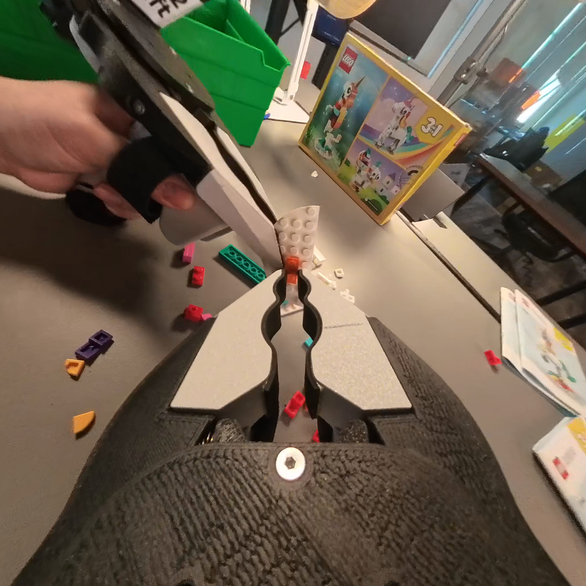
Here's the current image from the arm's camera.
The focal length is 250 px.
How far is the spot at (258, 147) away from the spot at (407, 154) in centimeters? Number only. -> 20.0
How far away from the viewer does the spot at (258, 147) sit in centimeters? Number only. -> 35.0
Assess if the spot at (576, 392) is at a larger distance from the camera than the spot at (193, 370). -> Yes
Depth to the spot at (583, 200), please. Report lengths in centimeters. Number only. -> 208.2
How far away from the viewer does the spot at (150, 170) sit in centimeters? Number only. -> 12.3
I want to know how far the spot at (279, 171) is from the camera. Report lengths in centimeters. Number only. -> 33.7
